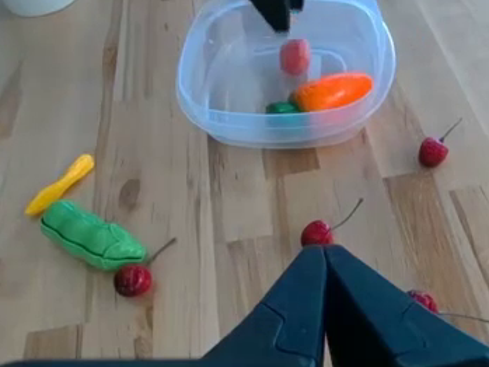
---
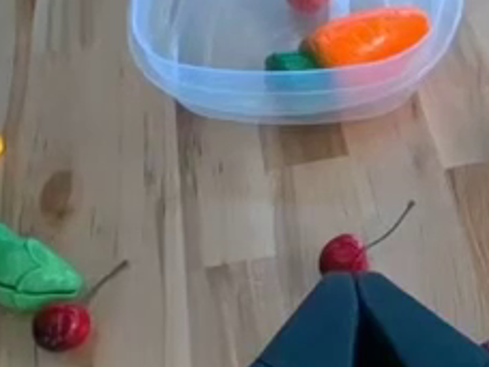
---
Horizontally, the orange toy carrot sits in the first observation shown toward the right.
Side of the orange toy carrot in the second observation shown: right.
